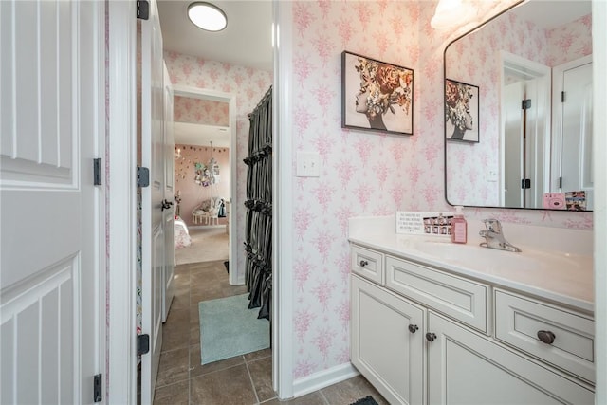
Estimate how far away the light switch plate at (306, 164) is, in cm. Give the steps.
Edges: (308, 152), (308, 177)
Real size ≈ 13.1 cm
Size in the image = 177 - 152 = 25 px
Focal length ≈ 250 px
Distance from the camera = focal length × real size / size in the image = 250 × 13.1 / 25 = 131.0 cm
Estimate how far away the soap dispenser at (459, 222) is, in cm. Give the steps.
Edges: (459, 206), (459, 243)
Real size ≈ 19.2 cm
Size in the image = 243 - 206 = 37 px
Distance from the camera = focal length × real size / size in the image = 250 × 19.2 / 37 = 129.7 cm
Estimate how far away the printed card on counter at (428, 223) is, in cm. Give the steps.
Edges: (396, 222), (450, 224)
Real size ≈ 31.7 cm
Size in the image = √((450 - 396)² + (224 - 222)²) = 54 px
Distance from the camera = focal length × real size / size in the image = 250 × 31.7 / 54 = 146.8 cm
